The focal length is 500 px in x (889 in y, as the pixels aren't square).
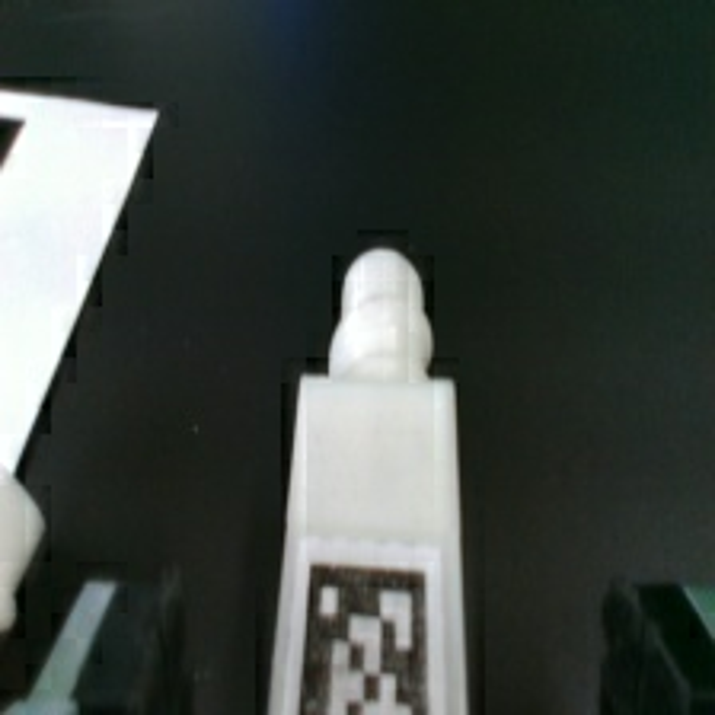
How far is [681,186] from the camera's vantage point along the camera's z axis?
16.0cm

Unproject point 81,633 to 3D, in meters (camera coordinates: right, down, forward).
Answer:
(-0.040, 0.022, 0.071)

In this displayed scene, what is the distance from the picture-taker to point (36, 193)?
0.561 ft

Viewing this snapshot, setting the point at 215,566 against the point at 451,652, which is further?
the point at 215,566

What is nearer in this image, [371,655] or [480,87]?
[371,655]

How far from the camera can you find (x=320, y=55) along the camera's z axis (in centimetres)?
19.5

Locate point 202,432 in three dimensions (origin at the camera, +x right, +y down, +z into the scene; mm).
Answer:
(-42, 12, 133)

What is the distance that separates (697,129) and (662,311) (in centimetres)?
5.4

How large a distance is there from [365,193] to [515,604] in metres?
0.087

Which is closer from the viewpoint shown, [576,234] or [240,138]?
[576,234]

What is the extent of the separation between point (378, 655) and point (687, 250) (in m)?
0.126

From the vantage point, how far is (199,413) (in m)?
0.135

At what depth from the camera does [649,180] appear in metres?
0.161

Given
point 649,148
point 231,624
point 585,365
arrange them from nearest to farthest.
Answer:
1. point 231,624
2. point 585,365
3. point 649,148

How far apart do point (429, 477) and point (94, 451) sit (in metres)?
0.093

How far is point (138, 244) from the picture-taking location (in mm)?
160

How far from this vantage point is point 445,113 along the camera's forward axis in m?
0.179

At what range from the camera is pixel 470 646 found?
11.0 cm

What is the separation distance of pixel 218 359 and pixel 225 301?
0.49 inches

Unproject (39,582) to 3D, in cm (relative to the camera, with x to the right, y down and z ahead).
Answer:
(-7.6, 3.1, 11.9)

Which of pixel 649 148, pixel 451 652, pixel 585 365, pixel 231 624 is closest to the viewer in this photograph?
pixel 451 652

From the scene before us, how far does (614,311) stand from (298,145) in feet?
0.343

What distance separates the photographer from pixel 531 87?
0.598 ft
